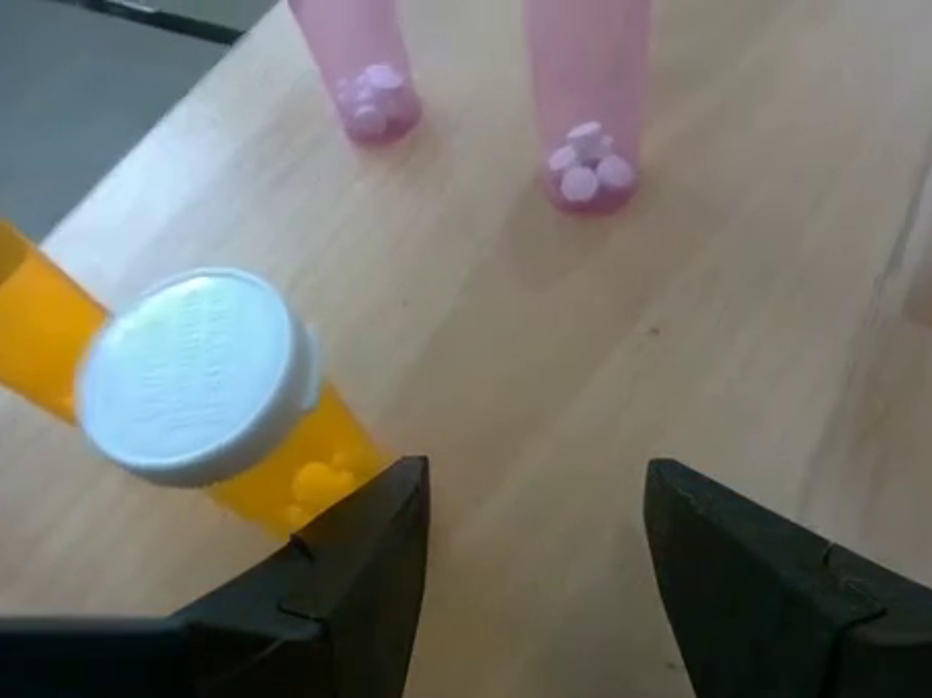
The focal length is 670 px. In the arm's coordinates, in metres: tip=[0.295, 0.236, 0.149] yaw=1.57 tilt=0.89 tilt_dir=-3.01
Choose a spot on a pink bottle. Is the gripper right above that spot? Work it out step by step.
Pink bottle: pixel (588, 33)
Spot straight below the gripper: (555, 510)
Error right in the picture ≈ 0.014 m
Error up in the picture ≈ 0.077 m
Picture right, in the arm's axes = (cos(yaw), sin(yaw)) = (cos(1.57), sin(1.57)) = (0.001, 1.000)
Picture up, in the arm's axes = (-sin(yaw), cos(yaw)) = (-1.000, 0.001)
Move = error right × picture right + error up × picture up = 0.014 × (0.001, 1.000) + 0.077 × (-1.000, 0.001) = (-0.077, 0.014) m
Goal = tip + move = (0.295, 0.236) + (-0.077, 0.014) = (0.218, 0.250) m
Length of the move = √((-0.077)² + 0.014²) = 0.078 m
Lined up (within 0.02 m)? 0.078 ≥ 0.02, so no
